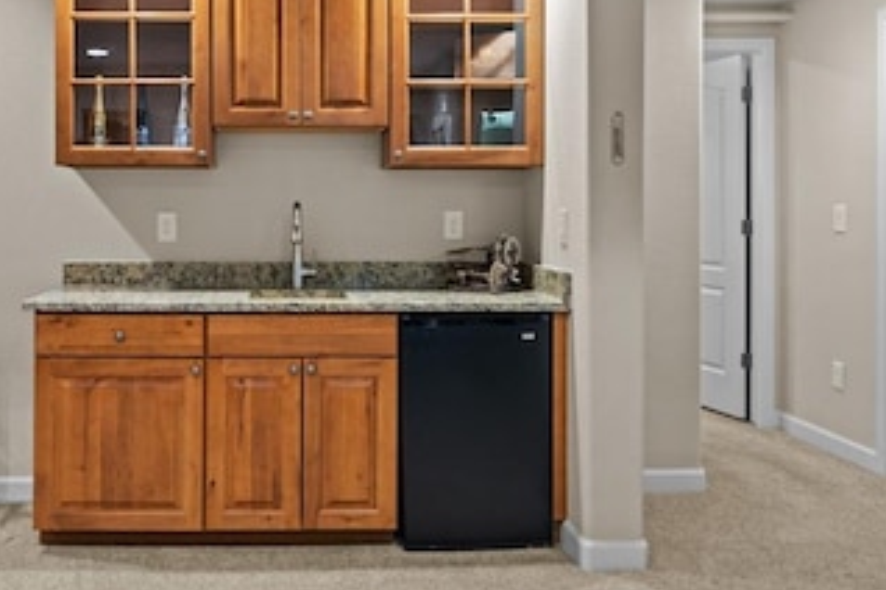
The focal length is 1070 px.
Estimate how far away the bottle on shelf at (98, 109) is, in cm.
422.7
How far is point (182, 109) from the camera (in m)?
4.246
